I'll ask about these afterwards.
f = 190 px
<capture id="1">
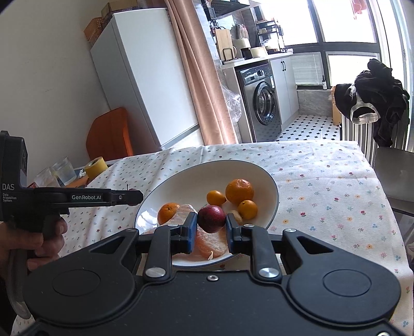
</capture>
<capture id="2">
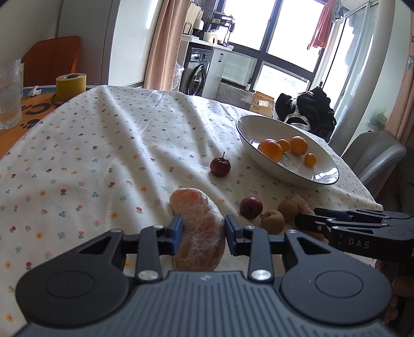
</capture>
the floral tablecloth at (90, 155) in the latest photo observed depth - 215 mm
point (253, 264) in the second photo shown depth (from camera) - 66 mm
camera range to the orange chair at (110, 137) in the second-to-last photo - 1141 mm
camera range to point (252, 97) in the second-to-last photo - 1612 mm
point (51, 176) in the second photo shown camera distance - 168 mm
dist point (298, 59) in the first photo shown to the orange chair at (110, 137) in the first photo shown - 2472 mm
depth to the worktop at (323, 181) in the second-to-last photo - 268 mm
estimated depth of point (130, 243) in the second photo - 87 mm
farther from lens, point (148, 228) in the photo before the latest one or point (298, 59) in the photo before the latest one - Point (298, 59) in the photo before the latest one
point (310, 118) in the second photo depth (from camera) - 1070 mm
